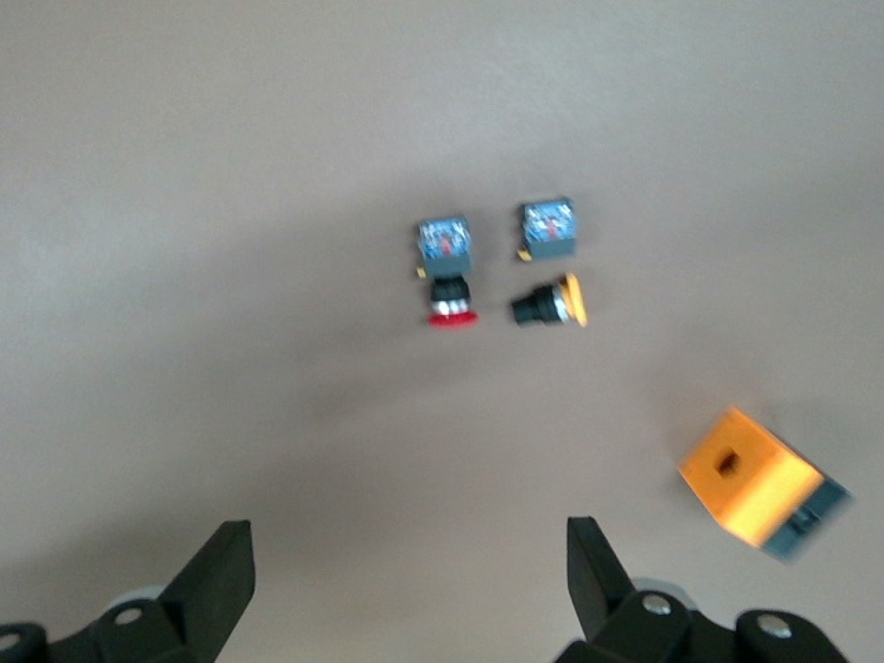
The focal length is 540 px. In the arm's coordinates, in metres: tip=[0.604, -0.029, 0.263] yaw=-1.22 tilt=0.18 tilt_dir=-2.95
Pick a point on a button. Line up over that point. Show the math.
Button: pixel (449, 307)
Where the gripper would land: (436, 318)
Error right in the picture: about 0.010 m
Error up in the picture: about 0.011 m
Picture right, in the arm's axes = (cos(yaw), sin(yaw)) = (cos(-1.22), sin(-1.22)) = (0.344, -0.939)
Picture up, in the arm's axes = (-sin(yaw), cos(yaw)) = (0.939, 0.344)
Move = error right * picture right + error up * picture up = 0.010 * (0.344, -0.939) + 0.011 * (0.939, 0.344) = (0.014, -0.006) m
New position = tip + move = (0.604, -0.029) + (0.014, -0.006) = (0.618, -0.035) m
Length of the move = sqrt(0.014^2 + (-0.006)^2) = 0.015 m
Lined up already (within 0.02 m)? 0.015 < 0.02, so yes
